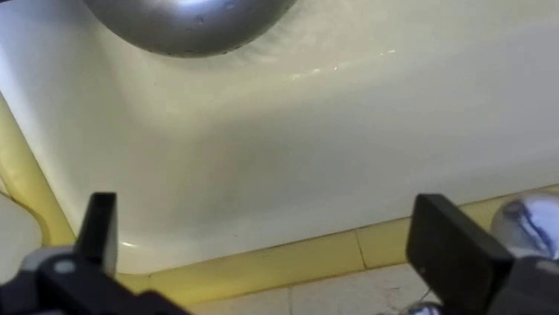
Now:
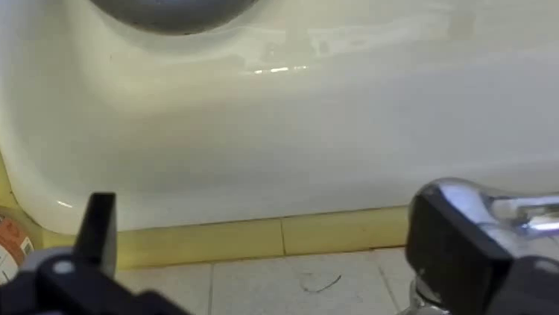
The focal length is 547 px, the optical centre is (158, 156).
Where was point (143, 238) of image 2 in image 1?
[213, 268]
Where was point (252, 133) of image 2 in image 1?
[312, 140]
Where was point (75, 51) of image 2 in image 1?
[118, 86]
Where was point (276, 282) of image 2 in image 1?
[361, 303]
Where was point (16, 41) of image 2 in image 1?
[56, 93]
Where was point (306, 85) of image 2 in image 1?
[364, 77]
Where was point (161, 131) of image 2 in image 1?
[217, 151]
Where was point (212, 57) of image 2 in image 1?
[258, 66]
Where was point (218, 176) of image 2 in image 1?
[281, 194]
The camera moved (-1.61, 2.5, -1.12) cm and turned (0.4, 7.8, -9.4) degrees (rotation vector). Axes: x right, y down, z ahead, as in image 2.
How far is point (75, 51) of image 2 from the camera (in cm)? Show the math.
Match in image 1: (118, 86)
Lens distortion: small
Corrected for the turn = (118, 86) rotated by (-0.4, -7.8, 9.4) degrees = (54, 77)
Disparity in y = 77 - 51 = 26 px
Pixels from centre = 77 - 156 = -79 px
Depth = (focal length * move down - pixels from centre * move ahead) / disparity = (547 * 2.5 - (-79) * (-1.12)) / 26 = (1367.5 - 88.48) / 26 = 1279.02 / 26 = 49.2 cm
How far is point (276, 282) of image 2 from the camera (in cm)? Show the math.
Match in image 1: (361, 303)
Lens distortion: small
Corrected for the turn = (361, 303) rotated by (-0.4, -7.8, 9.4) degrees = (255, 326)
Disparity in y = 326 - 282 = 44 px
Pixels from centre = 326 - 156 = 170 px
Depth = (focal length * move down - pixels from centre * move ahead) / disparity = (547 * 2.5 - 170 * (-1.12)) / 44 = (1367.5 - (-190.4)) / 44 = 1557.9 / 44 = 35.4 cm
